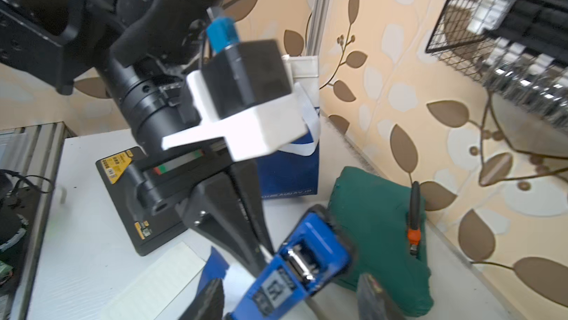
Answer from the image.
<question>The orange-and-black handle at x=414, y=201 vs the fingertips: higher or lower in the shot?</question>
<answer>higher</answer>
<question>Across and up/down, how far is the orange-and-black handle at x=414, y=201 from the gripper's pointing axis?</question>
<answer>23.7 cm right / 17.8 cm down</answer>
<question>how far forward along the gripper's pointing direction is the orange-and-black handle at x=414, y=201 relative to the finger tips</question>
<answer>about 29.9 cm</answer>
